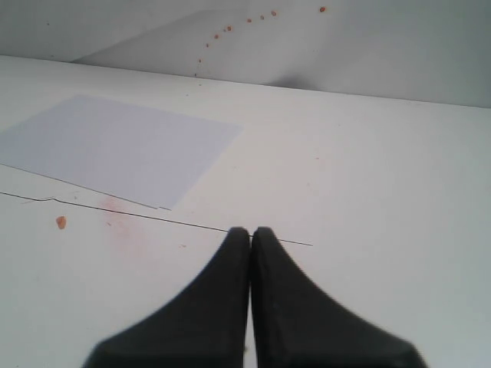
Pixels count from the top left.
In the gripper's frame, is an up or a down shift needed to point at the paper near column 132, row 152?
down
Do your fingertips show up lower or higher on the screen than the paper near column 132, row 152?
lower
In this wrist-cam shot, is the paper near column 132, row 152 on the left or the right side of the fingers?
left
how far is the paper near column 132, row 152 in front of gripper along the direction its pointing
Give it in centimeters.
37.6 cm
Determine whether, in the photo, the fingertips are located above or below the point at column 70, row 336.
above
